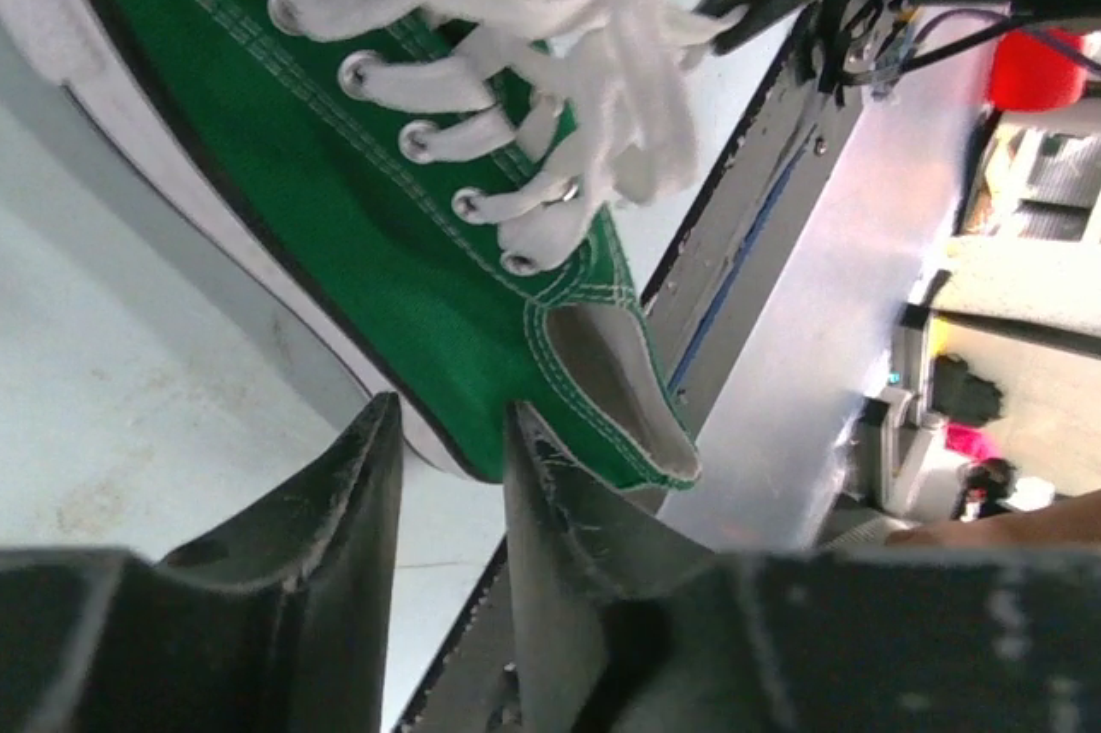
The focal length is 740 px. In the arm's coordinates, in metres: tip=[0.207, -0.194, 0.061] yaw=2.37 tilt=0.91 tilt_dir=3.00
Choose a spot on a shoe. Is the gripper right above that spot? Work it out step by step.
Shoe: pixel (421, 228)
Going straight down, the gripper lands at: (277, 331)
Gap right in the image ≈ 0.015 m
Gap up in the image ≈ 0.031 m
Image right, in the arm's axes = (cos(yaw), sin(yaw)) = (cos(2.37), sin(2.37)) = (-0.717, 0.697)
Image up, in the arm's axes = (-sin(yaw), cos(yaw)) = (-0.697, -0.717)
Move = gap right × image right + gap up × image up = 0.015 × (-0.717, 0.697) + 0.031 × (-0.697, -0.717) = (-0.032, -0.012) m
New position = tip + move = (0.207, -0.194) + (-0.032, -0.012) = (0.175, -0.206) m
Length of the move = √((-0.032)² + (-0.012)²) = 0.034 m
Lined up (within 0.02 m)? 0.034 ≥ 0.02, so no
